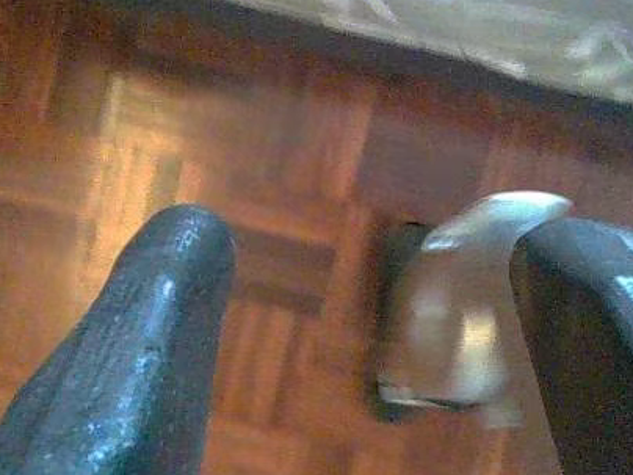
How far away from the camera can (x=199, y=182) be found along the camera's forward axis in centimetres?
67.3

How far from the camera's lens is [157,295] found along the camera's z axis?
0.072 m

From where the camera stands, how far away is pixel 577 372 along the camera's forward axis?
0.081 metres

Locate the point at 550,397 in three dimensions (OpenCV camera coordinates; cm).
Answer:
(3.3, 2.3, 9.1)

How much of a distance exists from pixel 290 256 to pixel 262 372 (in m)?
0.134

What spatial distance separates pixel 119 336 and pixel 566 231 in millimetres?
65

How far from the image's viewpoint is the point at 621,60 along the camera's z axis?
385 millimetres

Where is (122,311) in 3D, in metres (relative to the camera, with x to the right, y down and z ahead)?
(-0.021, 0.008, 0.069)

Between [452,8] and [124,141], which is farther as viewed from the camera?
[124,141]

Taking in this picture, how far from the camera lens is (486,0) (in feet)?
1.150

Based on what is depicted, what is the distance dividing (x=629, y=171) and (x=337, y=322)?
1.137 ft

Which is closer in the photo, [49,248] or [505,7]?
[505,7]

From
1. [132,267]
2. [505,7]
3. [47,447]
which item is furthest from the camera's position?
[505,7]

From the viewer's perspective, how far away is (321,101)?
2.155 ft

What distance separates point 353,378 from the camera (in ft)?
2.302

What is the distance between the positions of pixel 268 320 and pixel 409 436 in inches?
7.96

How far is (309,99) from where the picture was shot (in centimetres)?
65.7

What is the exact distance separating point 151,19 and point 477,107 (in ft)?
1.143

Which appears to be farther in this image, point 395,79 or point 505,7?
point 395,79

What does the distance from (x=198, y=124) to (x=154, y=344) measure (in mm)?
623

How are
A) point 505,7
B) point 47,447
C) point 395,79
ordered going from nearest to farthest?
point 47,447, point 505,7, point 395,79

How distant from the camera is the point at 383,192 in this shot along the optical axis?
0.669 meters

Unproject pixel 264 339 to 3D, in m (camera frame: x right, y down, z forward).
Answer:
(-0.058, 0.111, 0.703)
